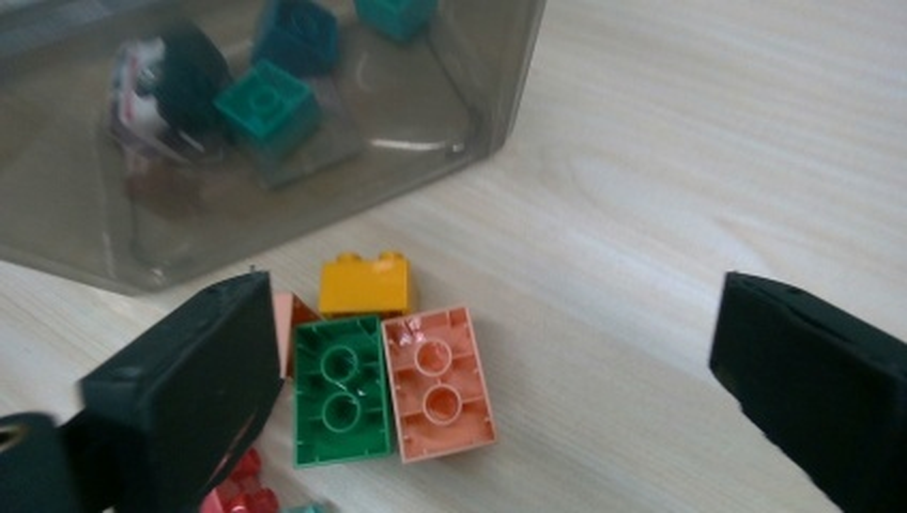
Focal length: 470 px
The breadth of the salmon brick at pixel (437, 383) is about 3.1 centimeters.
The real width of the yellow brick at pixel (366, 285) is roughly 1.9 centimeters.
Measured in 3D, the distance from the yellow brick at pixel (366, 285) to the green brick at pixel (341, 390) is 3.8 centimeters.
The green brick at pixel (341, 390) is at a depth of 16.3 centimeters.
